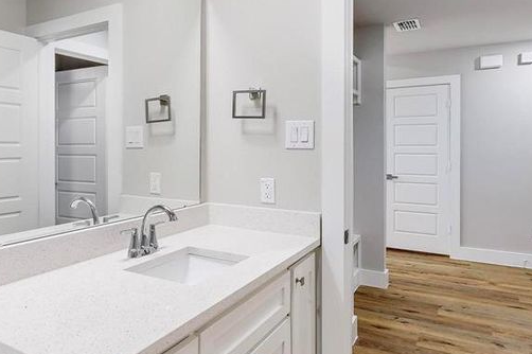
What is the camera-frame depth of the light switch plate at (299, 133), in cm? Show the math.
Opposite edges: (285, 135), (314, 135)
Real size across the line of sight ≈ 13.0 cm
Size in the image = 314 - 285 = 29 px
Focal length ≈ 420 px
Depth = focal length × real size / size in the image = 420 × 13.0 / 29 = 188.3 cm
